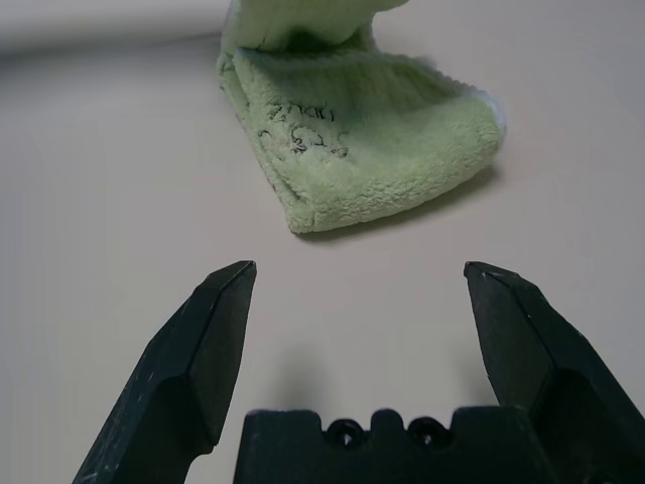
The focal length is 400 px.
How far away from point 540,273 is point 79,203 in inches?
9.82

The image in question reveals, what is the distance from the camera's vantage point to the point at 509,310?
0.094 metres

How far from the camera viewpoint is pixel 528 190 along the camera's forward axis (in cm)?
24.7

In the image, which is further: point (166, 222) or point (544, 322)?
point (166, 222)

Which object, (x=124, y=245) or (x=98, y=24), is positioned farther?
(x=98, y=24)

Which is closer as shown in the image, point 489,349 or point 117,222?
point 489,349

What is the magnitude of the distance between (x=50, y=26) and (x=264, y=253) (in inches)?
11.89

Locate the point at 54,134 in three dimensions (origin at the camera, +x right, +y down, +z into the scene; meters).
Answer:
(-0.166, -0.068, 0.246)

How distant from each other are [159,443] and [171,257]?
133 mm

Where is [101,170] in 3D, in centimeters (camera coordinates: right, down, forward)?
(-12.7, -4.2, 22.9)

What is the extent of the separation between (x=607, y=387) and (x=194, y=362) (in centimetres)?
7.7

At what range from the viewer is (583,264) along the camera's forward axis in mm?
213

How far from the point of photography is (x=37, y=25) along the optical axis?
12.99 inches

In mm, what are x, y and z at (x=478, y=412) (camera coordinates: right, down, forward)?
(25, 27, 63)

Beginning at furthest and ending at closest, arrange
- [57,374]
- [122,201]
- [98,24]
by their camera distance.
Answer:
[98,24] > [122,201] > [57,374]

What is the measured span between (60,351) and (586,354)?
0.183 m

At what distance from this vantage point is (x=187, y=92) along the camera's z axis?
0.934 ft

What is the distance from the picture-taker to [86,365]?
0.527 ft

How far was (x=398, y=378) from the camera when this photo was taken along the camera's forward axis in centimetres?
16.8

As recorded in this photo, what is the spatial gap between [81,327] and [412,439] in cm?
16.1

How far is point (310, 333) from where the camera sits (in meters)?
0.177

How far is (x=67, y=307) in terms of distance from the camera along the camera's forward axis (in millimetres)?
176

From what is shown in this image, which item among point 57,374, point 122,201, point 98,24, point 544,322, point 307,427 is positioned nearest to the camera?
point 307,427
